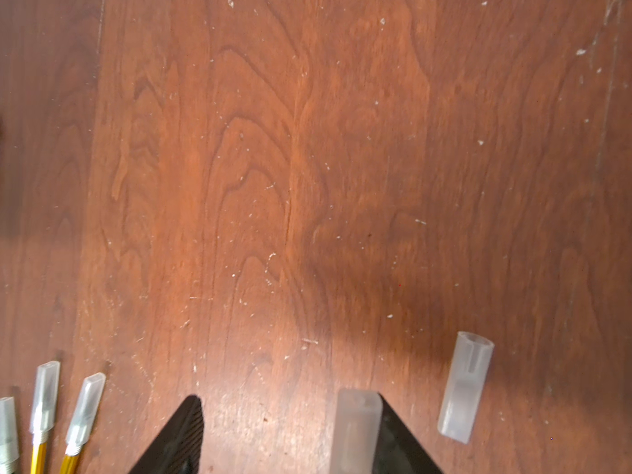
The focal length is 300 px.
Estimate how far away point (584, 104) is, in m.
0.122
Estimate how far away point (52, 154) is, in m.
0.219
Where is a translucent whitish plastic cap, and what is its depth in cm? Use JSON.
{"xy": [94, 383], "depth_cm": 18.5}
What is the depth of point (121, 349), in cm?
18.9
